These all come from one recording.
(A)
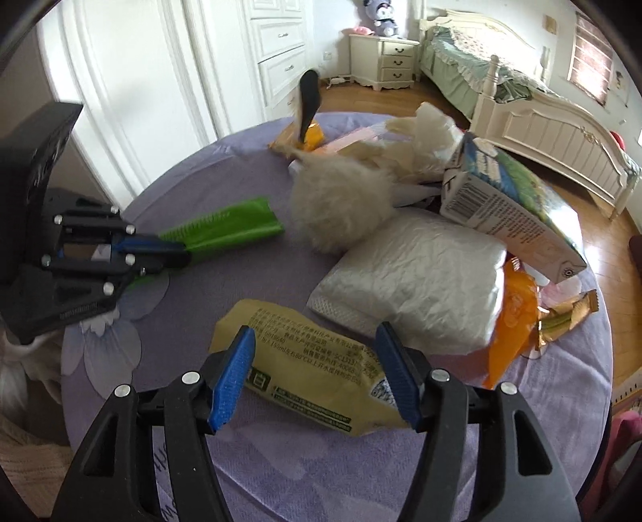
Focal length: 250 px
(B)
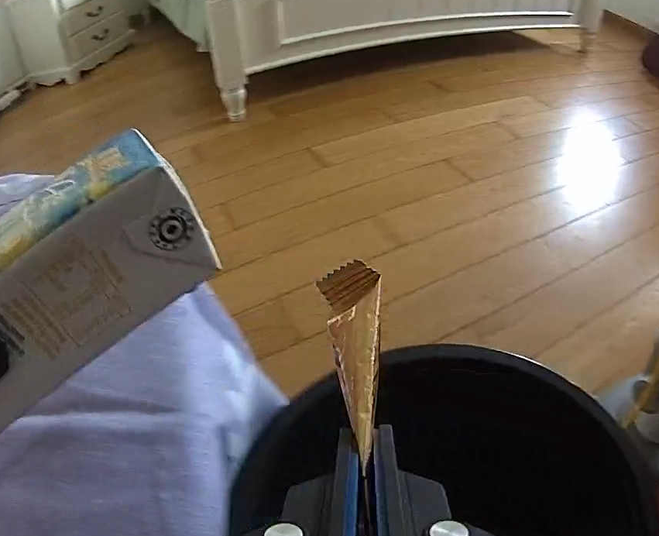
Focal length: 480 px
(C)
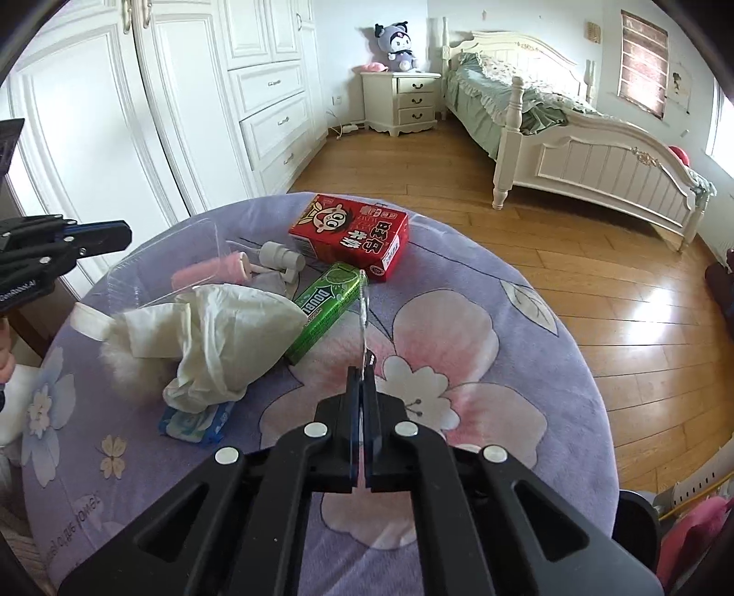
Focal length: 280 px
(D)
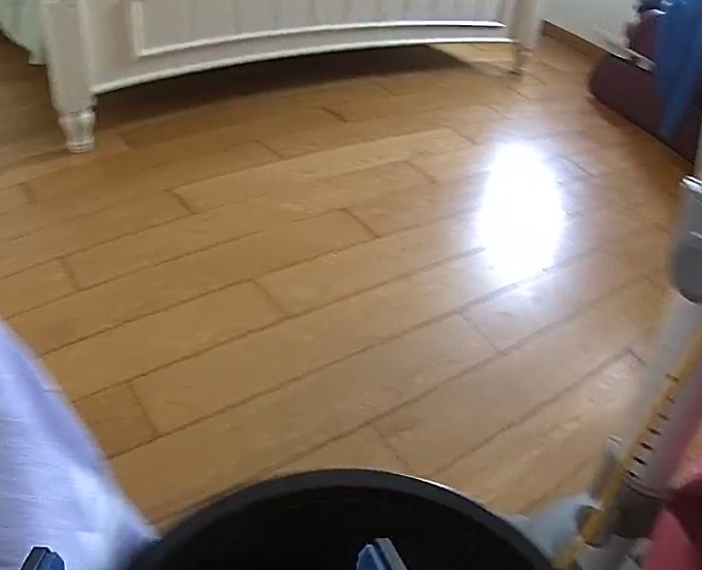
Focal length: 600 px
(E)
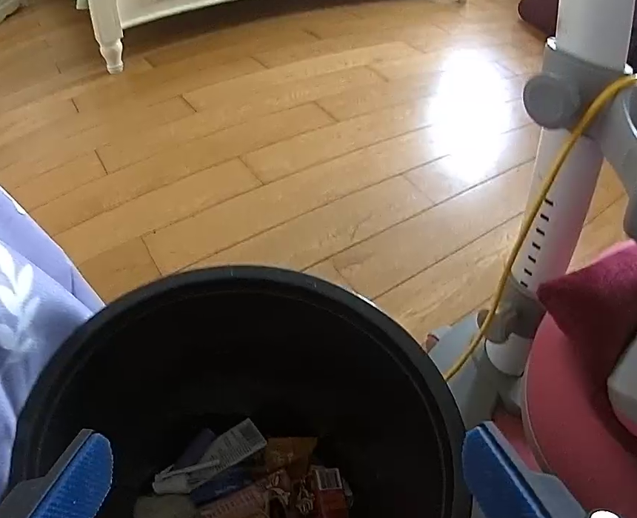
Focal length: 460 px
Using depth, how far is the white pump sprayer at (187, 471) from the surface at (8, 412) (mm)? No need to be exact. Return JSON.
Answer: {"estimate_mm": 272}
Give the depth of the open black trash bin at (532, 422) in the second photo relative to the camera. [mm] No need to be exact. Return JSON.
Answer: {"estimate_mm": 305}
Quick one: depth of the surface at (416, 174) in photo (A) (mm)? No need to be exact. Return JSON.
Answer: {"estimate_mm": 143}
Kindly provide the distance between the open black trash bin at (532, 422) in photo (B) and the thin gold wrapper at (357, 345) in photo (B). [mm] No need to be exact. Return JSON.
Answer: {"estimate_mm": 240}
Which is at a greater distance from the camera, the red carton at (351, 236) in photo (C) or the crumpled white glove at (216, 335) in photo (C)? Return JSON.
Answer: {"estimate": "red carton"}
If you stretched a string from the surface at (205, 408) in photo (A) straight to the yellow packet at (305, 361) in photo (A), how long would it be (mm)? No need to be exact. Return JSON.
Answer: {"estimate_mm": 58}
